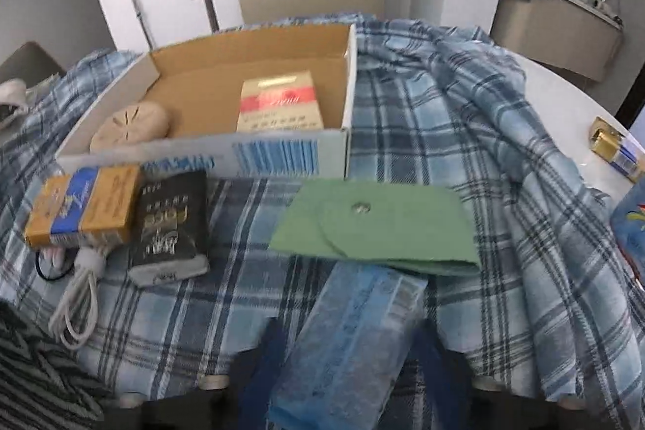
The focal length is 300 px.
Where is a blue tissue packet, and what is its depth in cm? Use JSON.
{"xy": [348, 357], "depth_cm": 10.7}
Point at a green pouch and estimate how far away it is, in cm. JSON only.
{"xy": [378, 226], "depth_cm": 14.3}
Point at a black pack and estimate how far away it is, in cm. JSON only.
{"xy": [171, 226], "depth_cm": 14.0}
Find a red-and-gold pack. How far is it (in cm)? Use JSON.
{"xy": [282, 101], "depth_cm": 18.8}
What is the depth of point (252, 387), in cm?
7.6
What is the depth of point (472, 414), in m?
0.07
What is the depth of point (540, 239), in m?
0.14
